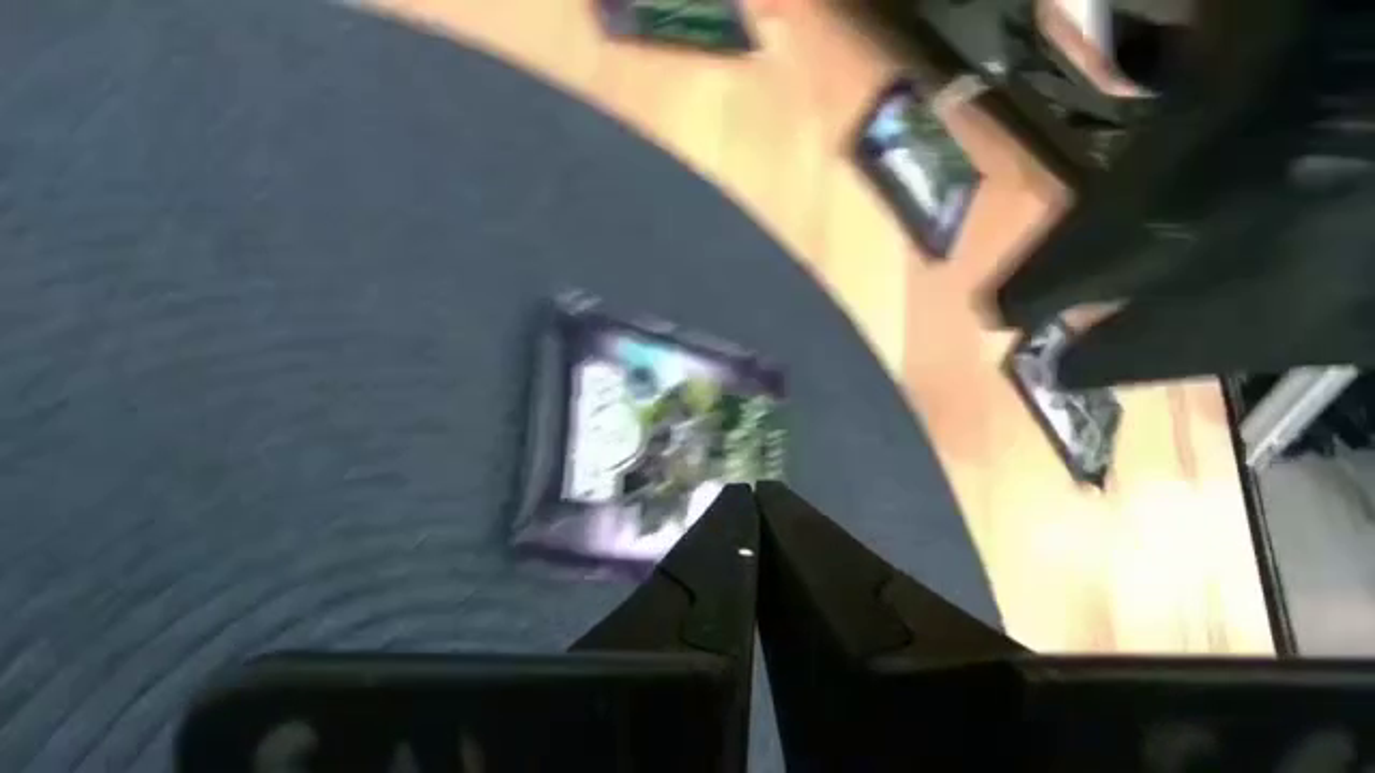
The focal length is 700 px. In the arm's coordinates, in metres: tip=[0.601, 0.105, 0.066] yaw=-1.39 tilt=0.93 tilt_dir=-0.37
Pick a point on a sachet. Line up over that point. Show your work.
Sachet: at (643, 430)
Where the gripper would land: (581, 567)
Gap right in the picture ~ 0.015 m
Gap up in the picture ~ 0.035 m
Picture right, in the arm's axes = (cos(yaw), sin(yaw)) = (cos(-1.39), sin(-1.39)) = (0.180, -0.984)
Picture up, in the arm's axes = (-sin(yaw), cos(yaw)) = (0.984, 0.180)
Move = gap right * picture right + gap up * picture up = 0.015 * (0.180, -0.984) + 0.035 * (0.984, 0.180) = (0.037, -0.008) m
Goal = tip + move = (0.601, 0.105) + (0.037, -0.008) = (0.638, 0.097) m
Distance to move = sqrt(0.037**2 + (-0.008)**2) = 0.038 m
Already lined up (within 0.02 m)? 0.038 >= 0.02, so no
